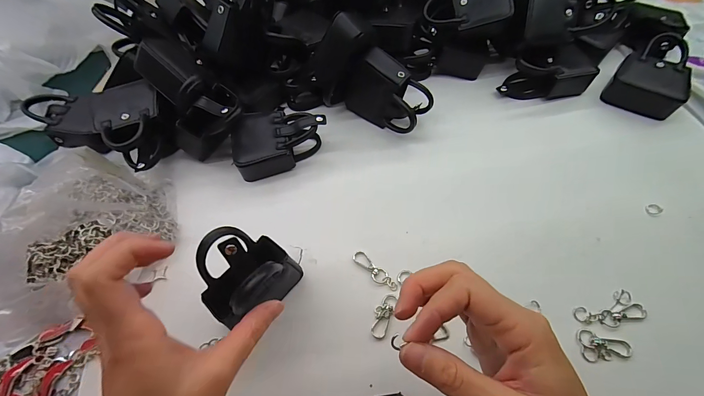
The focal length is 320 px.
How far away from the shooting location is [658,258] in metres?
0.304

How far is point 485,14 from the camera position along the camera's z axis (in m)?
0.373

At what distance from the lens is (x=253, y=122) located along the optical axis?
14.50 inches

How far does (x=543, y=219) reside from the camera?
34.1 centimetres

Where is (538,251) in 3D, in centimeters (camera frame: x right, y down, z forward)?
(19.2, 5.5, 32.7)

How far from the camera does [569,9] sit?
1.226 ft

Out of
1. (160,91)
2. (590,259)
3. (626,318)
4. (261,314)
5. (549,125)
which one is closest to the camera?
(261,314)

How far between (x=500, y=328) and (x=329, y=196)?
0.244 m

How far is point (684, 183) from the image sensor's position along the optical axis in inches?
13.49

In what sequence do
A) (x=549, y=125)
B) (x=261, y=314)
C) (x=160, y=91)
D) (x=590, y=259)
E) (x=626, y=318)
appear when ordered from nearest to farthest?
1. (x=261, y=314)
2. (x=626, y=318)
3. (x=590, y=259)
4. (x=160, y=91)
5. (x=549, y=125)

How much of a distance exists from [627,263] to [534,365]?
0.229 m

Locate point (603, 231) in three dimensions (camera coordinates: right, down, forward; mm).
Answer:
(252, 34, 318)

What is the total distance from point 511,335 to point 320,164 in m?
0.279

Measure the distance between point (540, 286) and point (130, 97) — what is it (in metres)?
0.471

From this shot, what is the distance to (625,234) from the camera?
1.037 feet

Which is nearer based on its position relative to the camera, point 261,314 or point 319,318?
point 261,314

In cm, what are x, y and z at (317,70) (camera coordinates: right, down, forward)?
(-4.3, -15.6, 38.9)

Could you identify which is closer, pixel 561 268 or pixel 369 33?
pixel 561 268

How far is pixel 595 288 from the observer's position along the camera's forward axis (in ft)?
0.968

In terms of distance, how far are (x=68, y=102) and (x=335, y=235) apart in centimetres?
37.5

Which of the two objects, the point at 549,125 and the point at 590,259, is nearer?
the point at 590,259

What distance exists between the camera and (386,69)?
1.169 ft

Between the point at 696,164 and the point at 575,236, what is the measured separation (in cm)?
17.4
